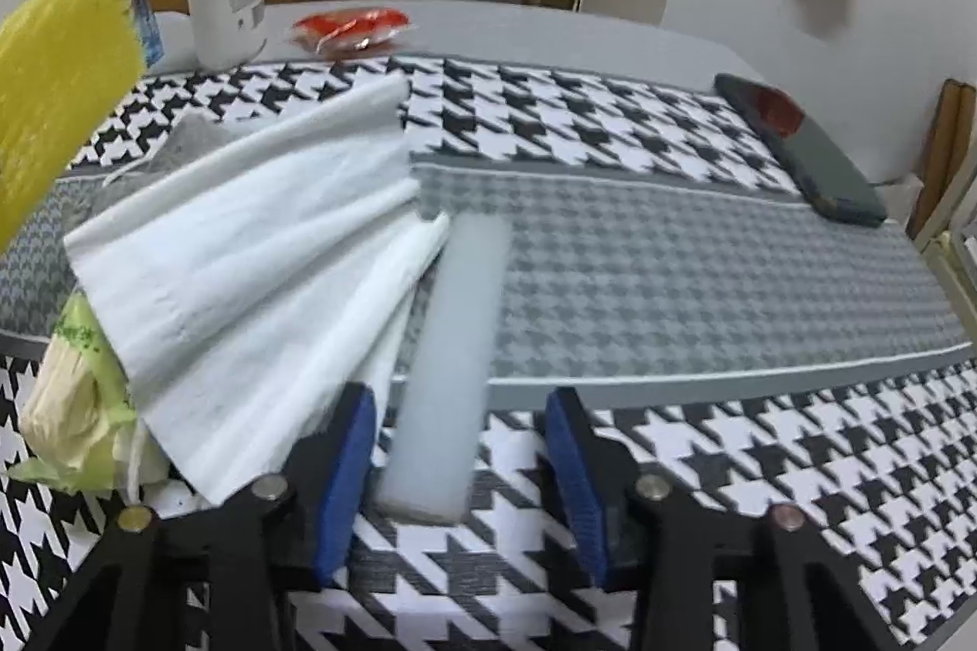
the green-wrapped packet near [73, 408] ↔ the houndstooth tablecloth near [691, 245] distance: 22.0 centimeters
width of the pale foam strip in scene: 2.2 centimeters
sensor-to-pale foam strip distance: 12.9 centimeters
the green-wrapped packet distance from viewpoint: 8.0 centimeters
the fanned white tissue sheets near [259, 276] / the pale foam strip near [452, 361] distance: 5.6 centimeters
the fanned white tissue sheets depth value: 10.3 centimeters
